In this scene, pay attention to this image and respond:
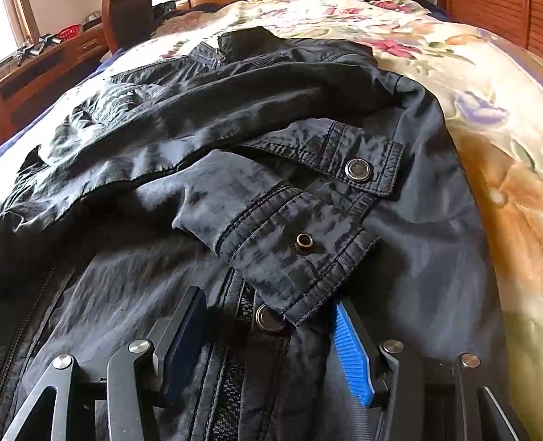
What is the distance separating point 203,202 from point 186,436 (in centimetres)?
10.3

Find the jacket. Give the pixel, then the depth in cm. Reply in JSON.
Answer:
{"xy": [188, 152], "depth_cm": 16.3}

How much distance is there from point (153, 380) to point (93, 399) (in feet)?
0.076

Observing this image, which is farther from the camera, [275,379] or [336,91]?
[336,91]

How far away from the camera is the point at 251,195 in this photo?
0.419 feet

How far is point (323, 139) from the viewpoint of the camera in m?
0.167

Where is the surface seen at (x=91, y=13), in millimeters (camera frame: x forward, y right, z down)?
(1348, -1376, -1602)

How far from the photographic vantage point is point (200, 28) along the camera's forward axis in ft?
3.210

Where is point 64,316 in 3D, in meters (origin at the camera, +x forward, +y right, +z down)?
(0.111, -0.108, 0.051)

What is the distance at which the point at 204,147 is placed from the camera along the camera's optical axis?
0.543 feet

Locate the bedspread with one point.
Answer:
(512, 169)

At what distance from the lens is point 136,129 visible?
0.179 metres

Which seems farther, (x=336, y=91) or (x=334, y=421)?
(x=336, y=91)

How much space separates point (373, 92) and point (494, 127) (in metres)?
0.150

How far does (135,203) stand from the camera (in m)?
0.150

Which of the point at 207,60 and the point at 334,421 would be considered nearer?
the point at 334,421

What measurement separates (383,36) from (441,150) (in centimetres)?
47.2

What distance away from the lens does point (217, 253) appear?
0.124m

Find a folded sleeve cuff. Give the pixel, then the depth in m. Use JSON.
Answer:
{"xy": [299, 241], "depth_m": 0.115}

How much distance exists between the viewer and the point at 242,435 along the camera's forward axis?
7.6 cm
